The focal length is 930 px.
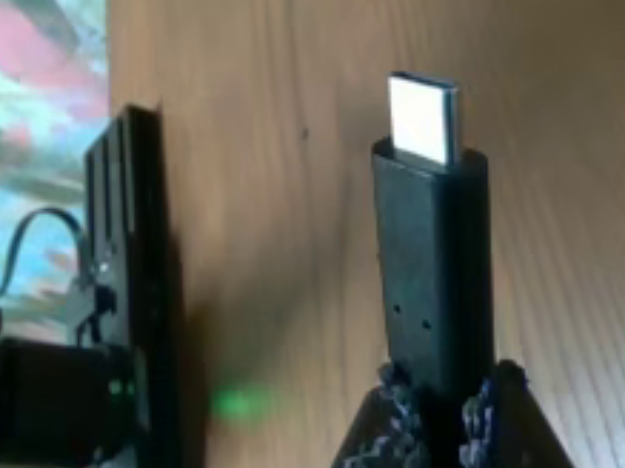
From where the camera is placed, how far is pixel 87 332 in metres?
0.556

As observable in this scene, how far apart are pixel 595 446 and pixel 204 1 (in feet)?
1.397

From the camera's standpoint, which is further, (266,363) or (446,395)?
(266,363)

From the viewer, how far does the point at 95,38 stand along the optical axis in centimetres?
109.4

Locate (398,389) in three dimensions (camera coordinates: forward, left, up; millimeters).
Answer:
(94, -9, -15)

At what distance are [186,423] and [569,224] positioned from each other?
259mm

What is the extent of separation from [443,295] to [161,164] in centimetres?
53.6

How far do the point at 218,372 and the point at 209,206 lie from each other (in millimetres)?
102

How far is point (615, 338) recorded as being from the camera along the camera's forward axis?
0.307 metres

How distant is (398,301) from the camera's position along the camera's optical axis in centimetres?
9.4

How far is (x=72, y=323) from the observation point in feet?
1.865

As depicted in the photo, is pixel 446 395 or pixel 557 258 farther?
pixel 557 258

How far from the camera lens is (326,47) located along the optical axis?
1.610 ft

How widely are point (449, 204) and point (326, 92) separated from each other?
40.1cm

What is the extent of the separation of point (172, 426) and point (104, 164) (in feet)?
0.658

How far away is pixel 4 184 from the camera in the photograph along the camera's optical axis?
1.284m

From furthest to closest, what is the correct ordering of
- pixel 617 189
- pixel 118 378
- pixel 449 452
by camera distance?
pixel 118 378
pixel 617 189
pixel 449 452

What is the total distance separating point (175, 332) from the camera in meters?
0.544

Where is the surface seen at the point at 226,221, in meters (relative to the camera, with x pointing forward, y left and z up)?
(0.531, 0.046, 0.009)

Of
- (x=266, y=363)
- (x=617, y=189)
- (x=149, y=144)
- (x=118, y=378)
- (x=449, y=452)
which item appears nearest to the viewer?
(x=449, y=452)

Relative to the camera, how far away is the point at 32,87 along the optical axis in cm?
114.2

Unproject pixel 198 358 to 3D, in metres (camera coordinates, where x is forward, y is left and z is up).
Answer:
(0.518, 0.059, -0.065)

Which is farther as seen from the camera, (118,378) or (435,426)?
(118,378)
